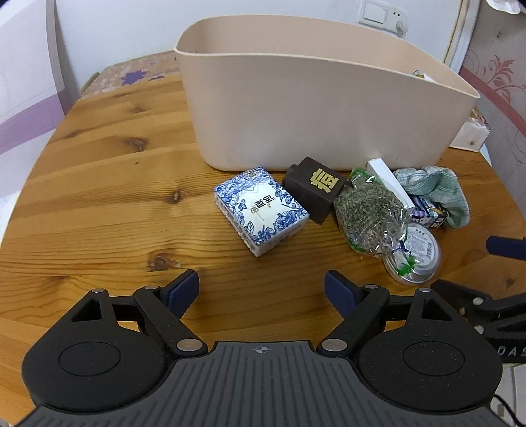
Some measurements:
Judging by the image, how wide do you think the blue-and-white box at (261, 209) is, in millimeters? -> I'd put it at 48 millimeters.
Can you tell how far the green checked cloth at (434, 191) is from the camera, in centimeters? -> I'd say 17.1 centimeters.
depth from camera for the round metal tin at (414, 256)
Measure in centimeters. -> Its depth is about 15.8 centimeters.
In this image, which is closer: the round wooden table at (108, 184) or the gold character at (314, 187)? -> the gold character
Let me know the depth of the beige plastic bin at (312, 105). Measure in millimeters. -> 155 millimeters.
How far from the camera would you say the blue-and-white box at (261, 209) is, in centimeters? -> Depth: 17.6 centimeters.
